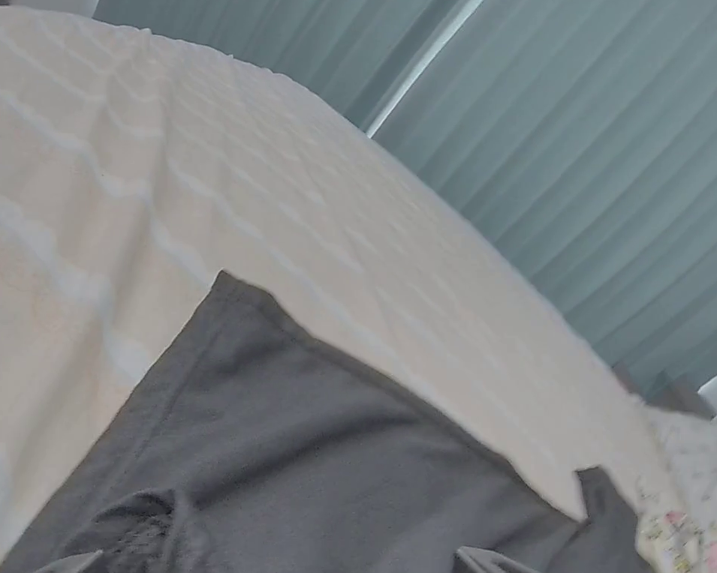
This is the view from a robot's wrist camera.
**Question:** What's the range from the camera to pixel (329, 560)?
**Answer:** 121 mm

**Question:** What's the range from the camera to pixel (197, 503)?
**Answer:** 105 mm

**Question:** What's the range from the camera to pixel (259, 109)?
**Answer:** 598 mm

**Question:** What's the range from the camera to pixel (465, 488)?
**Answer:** 211 mm

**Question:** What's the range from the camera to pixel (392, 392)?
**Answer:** 230 mm

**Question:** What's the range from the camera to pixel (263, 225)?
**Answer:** 300 mm

